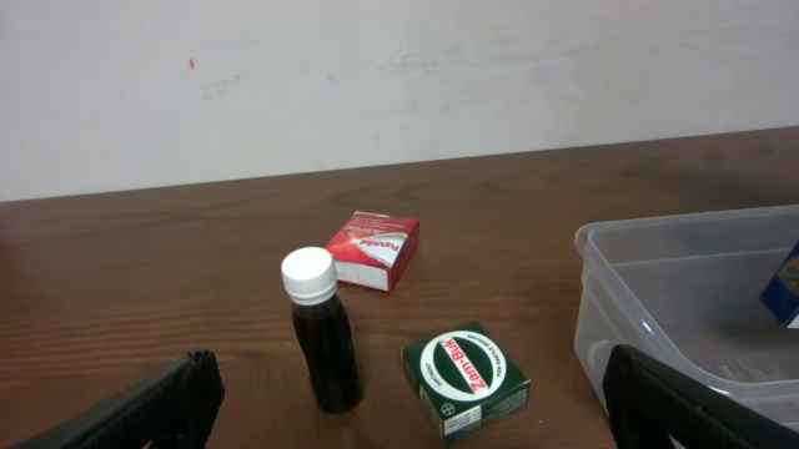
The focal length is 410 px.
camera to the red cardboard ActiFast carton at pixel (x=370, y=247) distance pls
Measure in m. 0.372 m.
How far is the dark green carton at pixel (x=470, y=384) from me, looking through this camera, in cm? 25.0 cm.
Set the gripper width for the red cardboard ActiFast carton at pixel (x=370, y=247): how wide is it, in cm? 7.4 cm.
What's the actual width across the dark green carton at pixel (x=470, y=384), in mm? 61 mm.
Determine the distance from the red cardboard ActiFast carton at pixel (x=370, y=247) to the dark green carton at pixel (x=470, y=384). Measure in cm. 16.1 cm.
